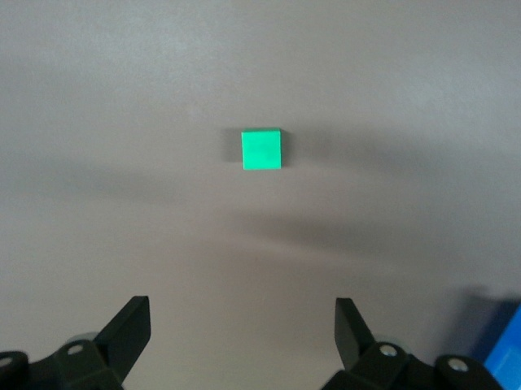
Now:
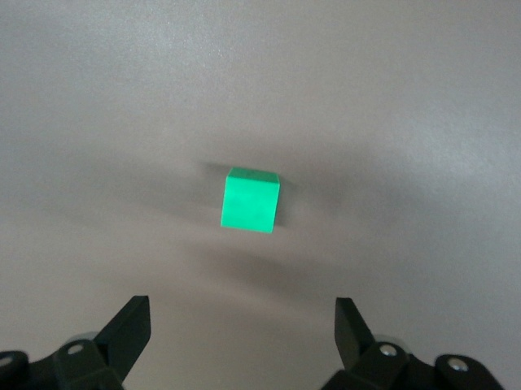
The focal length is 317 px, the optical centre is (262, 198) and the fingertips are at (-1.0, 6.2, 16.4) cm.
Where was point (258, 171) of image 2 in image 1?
[264, 128]
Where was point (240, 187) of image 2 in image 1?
[252, 138]
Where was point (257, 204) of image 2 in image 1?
[266, 147]
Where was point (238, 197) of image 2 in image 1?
[252, 145]
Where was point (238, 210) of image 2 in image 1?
[254, 154]
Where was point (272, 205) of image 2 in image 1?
[277, 146]
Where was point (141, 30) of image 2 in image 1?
[163, 41]
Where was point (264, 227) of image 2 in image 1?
[274, 164]
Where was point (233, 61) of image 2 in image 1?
[231, 50]
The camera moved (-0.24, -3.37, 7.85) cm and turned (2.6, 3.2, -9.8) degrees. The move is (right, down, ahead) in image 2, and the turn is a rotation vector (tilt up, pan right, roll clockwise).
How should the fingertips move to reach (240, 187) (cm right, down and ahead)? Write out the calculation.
In image 1: (252, 138)
Lens distortion: small
With the camera's turn undone = (252, 138) rotated by (-2.6, -3.2, 9.8) degrees = (244, 150)
Disparity in y = 150 - 187 = -37 px
Pixels from centre = 150 - 198 = -48 px
Depth = (focal length * move down - pixels from centre * move ahead) / disparity = (317 * (-3.37) - (-48) * 7.85) / (-37) = (-1068.29 - (-376.8)) / (-37) = -691.49 / (-37) = 18.7 cm
Right of the camera = (x - centre x) * depth / focal length = (240 - 262) * 18.7 / 317 = -1.3 cm
Down from the camera = (y - centre y) * depth / focal length = (187 - 198) * 18.7 / 317 = -0.6 cm
Offset = (right, down, depth) - fingertips = (-1.3, -0.6, 18.7) - (-1.0, 6.2, 16.4) = (-0.3, -6.8, 2.3) cm
Between the fingers? no
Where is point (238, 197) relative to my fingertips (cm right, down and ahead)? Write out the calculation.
In image 1: (252, 145)
Lens distortion: small
With the camera's turn undone = (252, 145) rotated by (-2.6, -3.2, 9.8) degrees = (242, 157)
Disparity in y = 157 - 197 = -40 px
Pixels from centre = 157 - 198 = -41 px
Depth = (focal length * move down - pixels from centre * move ahead) / disparity = (317 * (-3.37) - (-41) * 7.85) / (-40) = (-1068.29 - (-321.85)) / (-40) = -746.44 / (-40) = 18.7 cm
Right of the camera = (x - centre x) * depth / focal length = (238 - 262) * 18.7 / 317 = -1.4 cm
Down from the camera = (y - centre y) * depth / focal length = (197 - 198) * 18.7 / 317 = -0.1 cm
Offset = (right, down, depth) - fingertips = (-1.4, -0.1, 18.7) - (-1.0, 6.2, 16.4) = (-0.4, -6.3, 2.3) cm
Between the fingers? no
